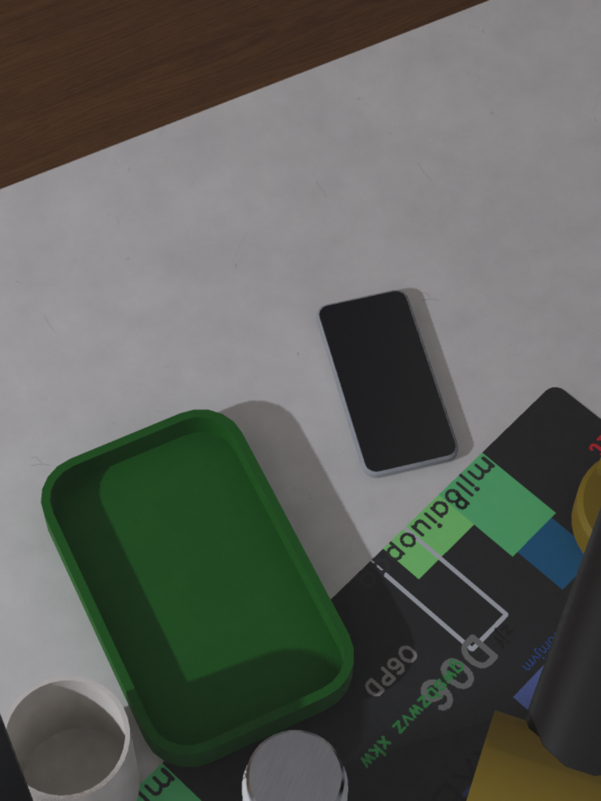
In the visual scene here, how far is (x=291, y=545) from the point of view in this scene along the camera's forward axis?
1326mm

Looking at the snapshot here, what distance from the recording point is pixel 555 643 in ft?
2.554

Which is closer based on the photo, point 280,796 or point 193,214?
point 280,796

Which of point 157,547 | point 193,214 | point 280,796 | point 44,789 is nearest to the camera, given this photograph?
point 280,796

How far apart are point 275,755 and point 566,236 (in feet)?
1.713

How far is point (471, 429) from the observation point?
4.595 feet

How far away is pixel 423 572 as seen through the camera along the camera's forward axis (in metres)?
1.344

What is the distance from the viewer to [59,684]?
1.207m

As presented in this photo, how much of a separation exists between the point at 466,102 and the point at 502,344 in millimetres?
230

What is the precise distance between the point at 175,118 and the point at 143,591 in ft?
3.533

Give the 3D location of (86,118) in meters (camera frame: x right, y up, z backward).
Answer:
(-0.259, 0.341, -2.296)

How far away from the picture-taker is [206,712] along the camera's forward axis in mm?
1289

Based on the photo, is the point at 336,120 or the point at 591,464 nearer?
the point at 591,464

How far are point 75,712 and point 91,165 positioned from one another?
1.546 feet

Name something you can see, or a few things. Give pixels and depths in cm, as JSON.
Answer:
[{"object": "phone", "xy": [386, 384], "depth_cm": 140.9}]

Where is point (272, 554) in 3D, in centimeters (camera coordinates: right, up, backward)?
(-2.0, -11.0, -134.6)

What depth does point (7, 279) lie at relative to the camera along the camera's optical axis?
4.792 feet

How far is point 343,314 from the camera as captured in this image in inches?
56.62
